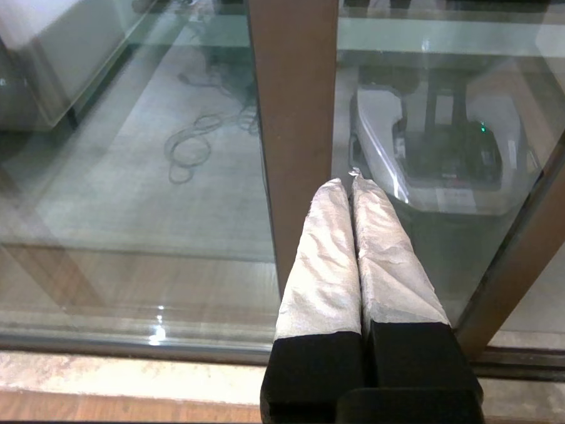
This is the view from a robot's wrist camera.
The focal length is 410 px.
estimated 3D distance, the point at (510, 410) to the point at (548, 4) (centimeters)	90.8
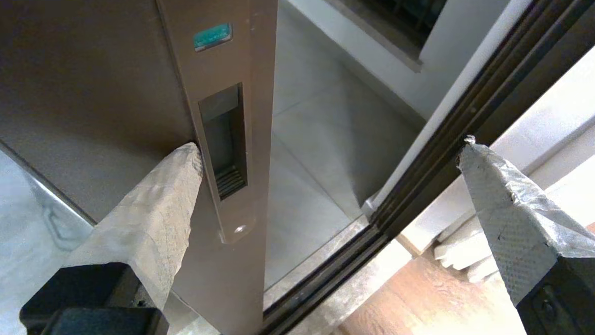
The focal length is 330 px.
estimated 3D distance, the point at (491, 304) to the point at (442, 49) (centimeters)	97.7
